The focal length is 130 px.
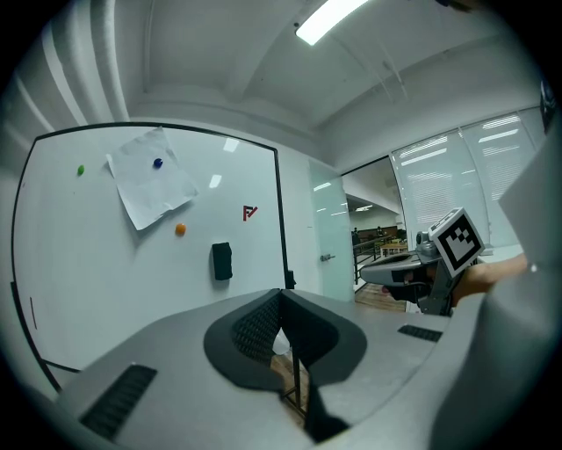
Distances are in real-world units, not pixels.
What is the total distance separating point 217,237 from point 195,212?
4.21 inches

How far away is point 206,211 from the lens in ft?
1.297

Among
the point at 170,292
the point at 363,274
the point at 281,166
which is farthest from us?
the point at 281,166

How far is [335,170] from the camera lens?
230.5 centimetres

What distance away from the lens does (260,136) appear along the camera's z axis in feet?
5.249

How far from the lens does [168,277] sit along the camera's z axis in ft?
0.990

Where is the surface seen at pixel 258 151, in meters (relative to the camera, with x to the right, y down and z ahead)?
(-0.100, -0.324, 0.540)

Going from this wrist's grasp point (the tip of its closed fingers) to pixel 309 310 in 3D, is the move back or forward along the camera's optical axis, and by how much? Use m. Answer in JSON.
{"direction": "back", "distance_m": 0.038}

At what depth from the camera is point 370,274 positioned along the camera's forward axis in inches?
6.99

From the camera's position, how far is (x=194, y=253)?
358 mm

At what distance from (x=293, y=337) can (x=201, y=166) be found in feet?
1.676

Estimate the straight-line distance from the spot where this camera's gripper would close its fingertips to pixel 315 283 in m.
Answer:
1.707

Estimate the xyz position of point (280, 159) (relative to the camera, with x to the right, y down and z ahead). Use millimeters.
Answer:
(-9, -831, 1585)

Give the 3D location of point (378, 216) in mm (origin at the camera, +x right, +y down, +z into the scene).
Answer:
(1844, -157, 2205)

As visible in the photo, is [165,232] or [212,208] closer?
[165,232]

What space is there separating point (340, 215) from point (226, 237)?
2.078 m

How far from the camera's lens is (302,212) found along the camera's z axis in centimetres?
164.7

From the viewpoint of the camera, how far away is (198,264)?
14.14 inches

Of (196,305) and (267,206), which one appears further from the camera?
(267,206)

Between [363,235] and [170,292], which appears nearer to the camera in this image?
[170,292]

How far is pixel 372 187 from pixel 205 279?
107.49 inches

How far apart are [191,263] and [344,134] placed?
287.2 cm

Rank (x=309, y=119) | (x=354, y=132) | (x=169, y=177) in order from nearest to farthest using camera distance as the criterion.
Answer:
(x=169, y=177), (x=354, y=132), (x=309, y=119)

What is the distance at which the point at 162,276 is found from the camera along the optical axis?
292 millimetres

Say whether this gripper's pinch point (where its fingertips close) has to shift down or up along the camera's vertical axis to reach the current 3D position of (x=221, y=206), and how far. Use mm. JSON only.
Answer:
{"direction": "up", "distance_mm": 114}

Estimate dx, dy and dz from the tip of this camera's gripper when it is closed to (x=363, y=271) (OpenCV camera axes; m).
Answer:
(0.125, 0.021, 0.077)

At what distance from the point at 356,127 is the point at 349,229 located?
187.5 cm
